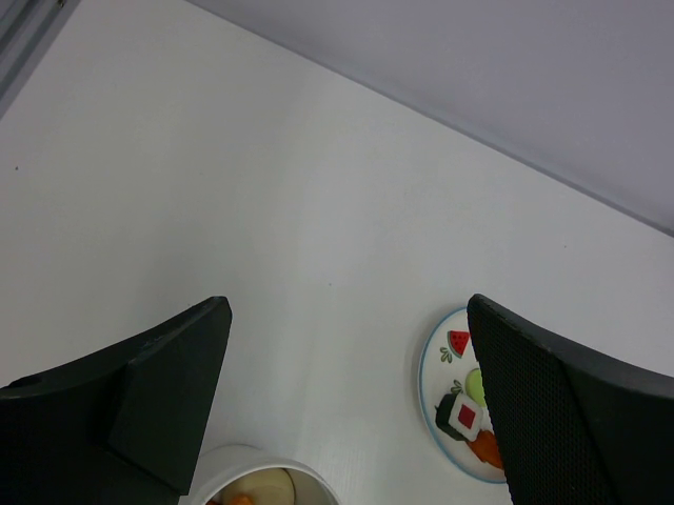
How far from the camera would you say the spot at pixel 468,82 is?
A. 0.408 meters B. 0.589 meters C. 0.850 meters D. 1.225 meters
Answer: B
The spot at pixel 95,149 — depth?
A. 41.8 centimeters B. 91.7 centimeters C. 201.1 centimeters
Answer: A
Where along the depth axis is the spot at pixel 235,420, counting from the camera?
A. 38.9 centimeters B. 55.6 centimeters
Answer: A
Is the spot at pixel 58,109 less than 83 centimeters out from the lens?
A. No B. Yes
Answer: B
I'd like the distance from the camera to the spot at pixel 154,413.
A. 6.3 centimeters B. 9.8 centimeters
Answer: B
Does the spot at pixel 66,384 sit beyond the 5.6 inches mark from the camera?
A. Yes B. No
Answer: B
